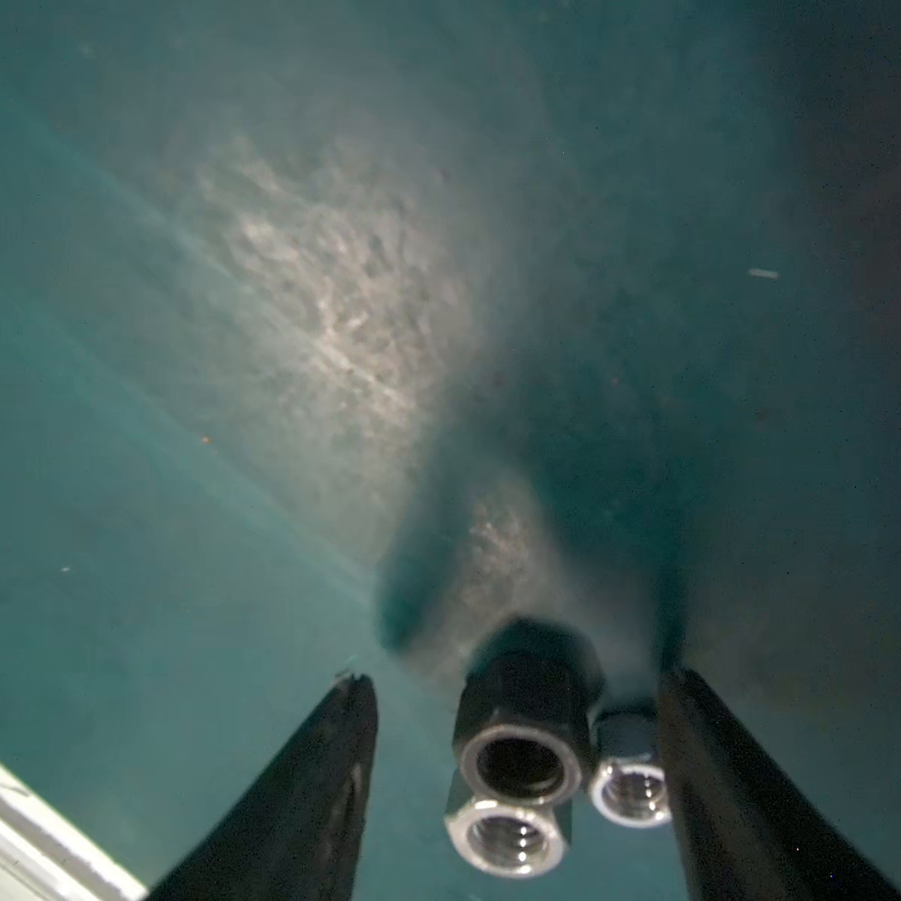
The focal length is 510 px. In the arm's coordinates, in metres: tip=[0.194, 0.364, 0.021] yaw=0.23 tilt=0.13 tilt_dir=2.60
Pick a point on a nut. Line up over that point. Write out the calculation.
Nut: at (513, 839)
Spot straight below the gripper: (505, 726)
Offset right in the picture ≈ 0.002 m
Offset up in the picture ≈ -0.027 m
Picture right, in the arm's axes = (cos(yaw), sin(yaw)) = (cos(0.23), sin(0.23)) = (0.974, 0.228)
Picture up, in the arm's axes = (-sin(yaw), cos(yaw)) = (-0.228, 0.974)
Move = offset right × picture right + offset up × picture up = 0.002 × (0.974, 0.228) + (-0.027) × (-0.228, 0.974) = (0.008, -0.026) m
New position = tip + move = (0.194, 0.364) + (0.008, -0.026) = (0.202, 0.338) m
Distance to move = √(0.008² + (-0.026)²) = 0.027 m
Lined up already (within 0.02 m)? 0.027 ≥ 0.02, so no
